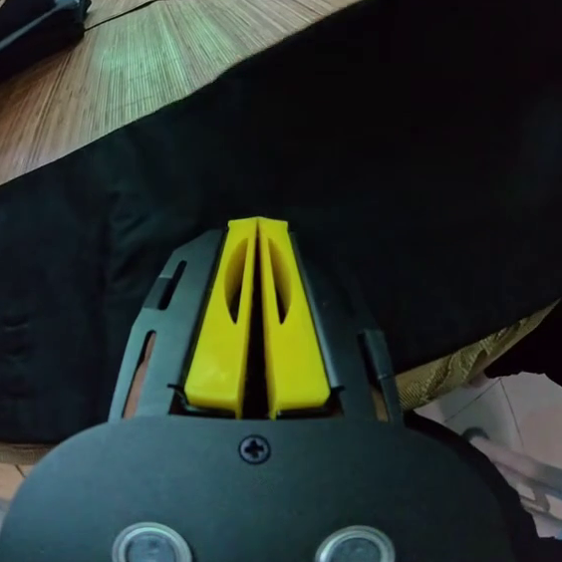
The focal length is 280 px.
- Say how much deeper the spot at (136, 129) sits than the spot at (469, 216).
- 5.8cm behind.
- What's the z-distance of the spot at (70, 19) from the camera?
- Maybe 34.4cm.
- From where this photo was taken, how far away is the spot at (170, 148)?
- It's 23.8cm away.
- How do the spot at (61, 154) and the spot at (155, 263) compare, which is closer to the camera?
- The spot at (155, 263) is nearer.
- Please tell me the depth of the spot at (101, 197) as seen from the camera.
- The depth is 22.3cm.
- Can you estimate how far the spot at (70, 19) is from the spot at (136, 129)?
- Close to 55.8cm.
